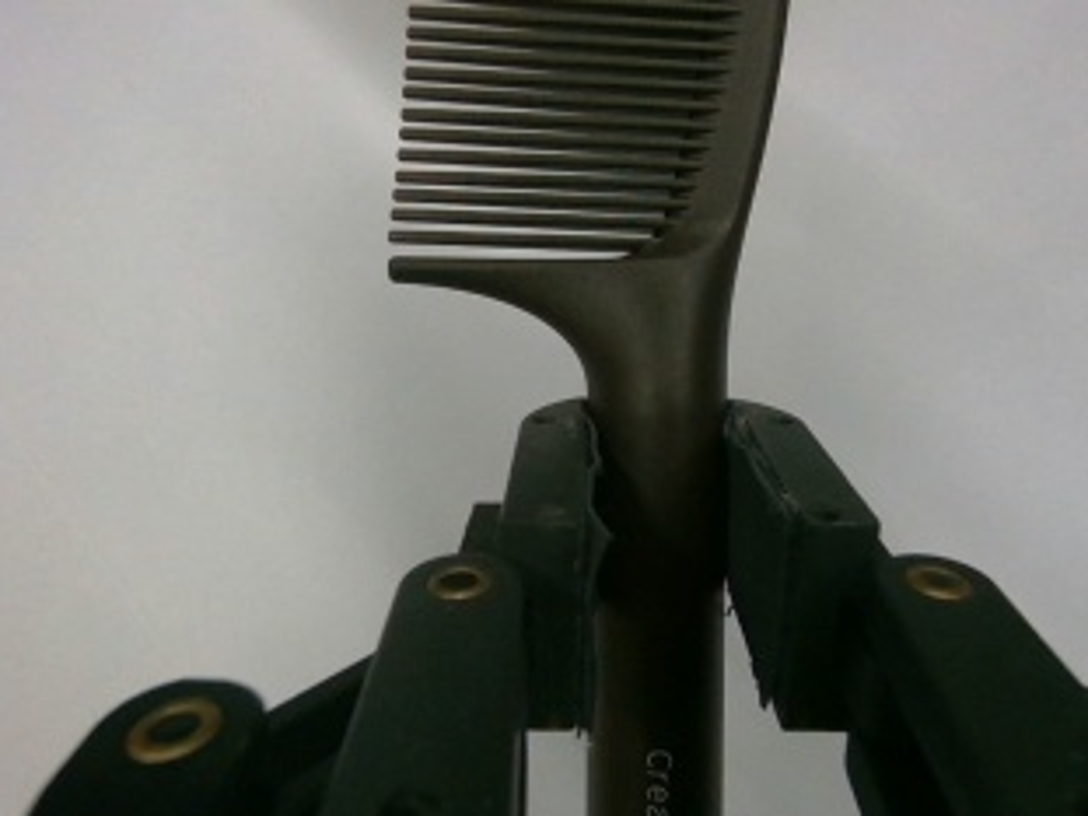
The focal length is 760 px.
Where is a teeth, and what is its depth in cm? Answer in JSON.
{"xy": [561, 89], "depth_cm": 9.1}
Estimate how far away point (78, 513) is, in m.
0.173
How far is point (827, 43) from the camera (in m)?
0.234
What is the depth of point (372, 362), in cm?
19.0
